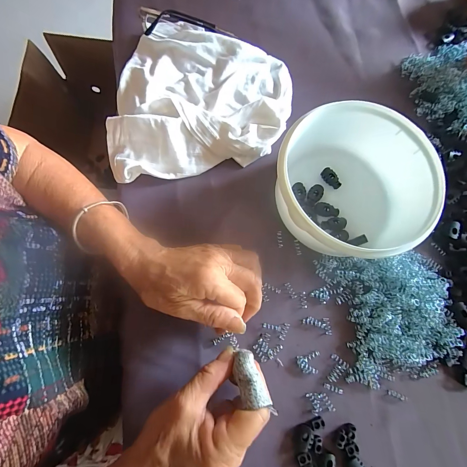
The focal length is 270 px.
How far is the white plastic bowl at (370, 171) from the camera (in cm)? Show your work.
Endpoints: (276, 179), (445, 179)
Actual size: about 18.5 cm
Size in pixels = 445 - 276 = 169 px
Distance = focal length * actual size / size in pixels = 270 * 18.5 / 169 = 29.6 cm
